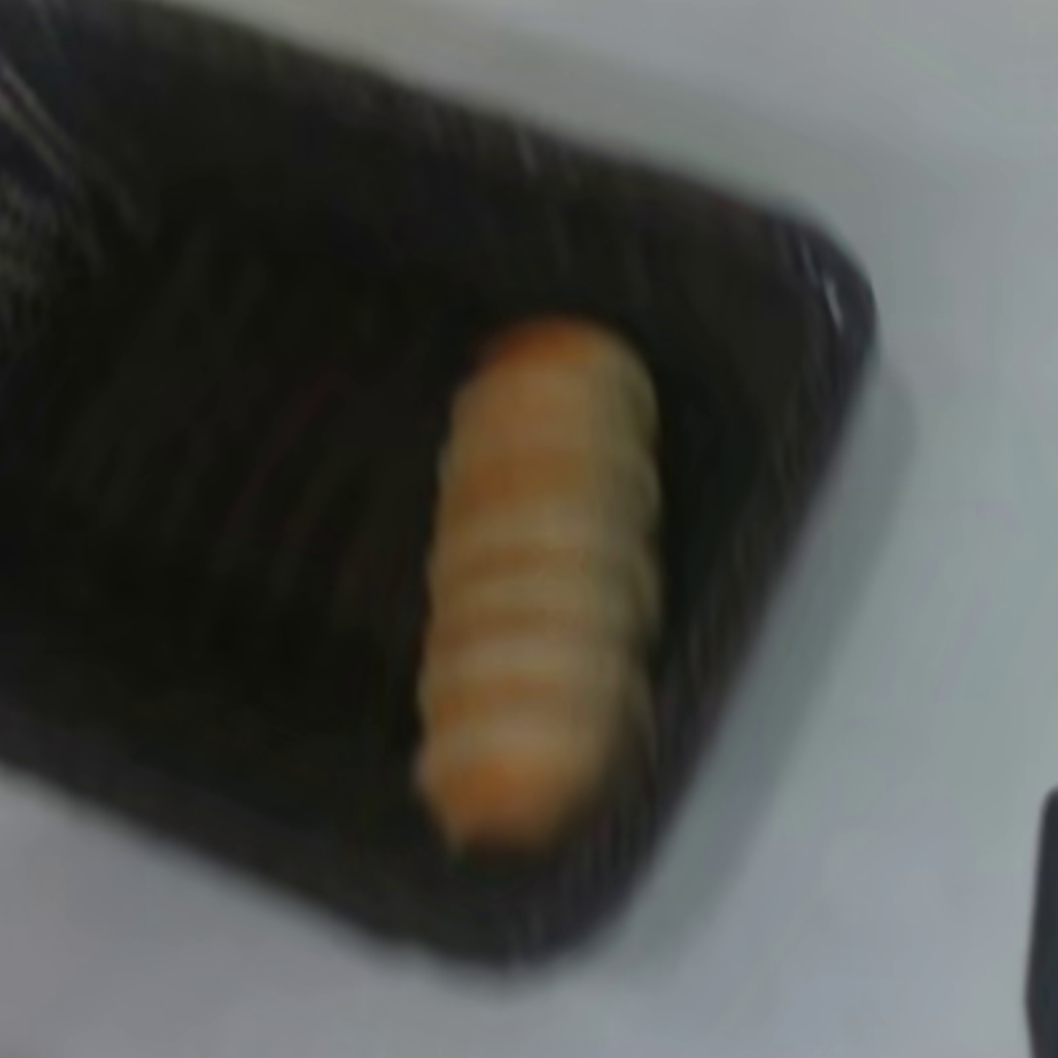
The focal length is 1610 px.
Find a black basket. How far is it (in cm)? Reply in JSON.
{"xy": [115, 304], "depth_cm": 52.5}
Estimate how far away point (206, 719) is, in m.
0.445
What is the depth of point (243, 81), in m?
0.427
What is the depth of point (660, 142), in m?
0.513
